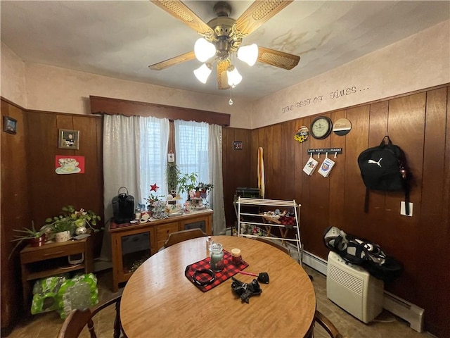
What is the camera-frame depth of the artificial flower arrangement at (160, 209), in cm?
235.9
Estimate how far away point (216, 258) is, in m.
1.296
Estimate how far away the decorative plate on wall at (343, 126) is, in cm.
211.7
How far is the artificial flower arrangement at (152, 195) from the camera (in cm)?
257.8
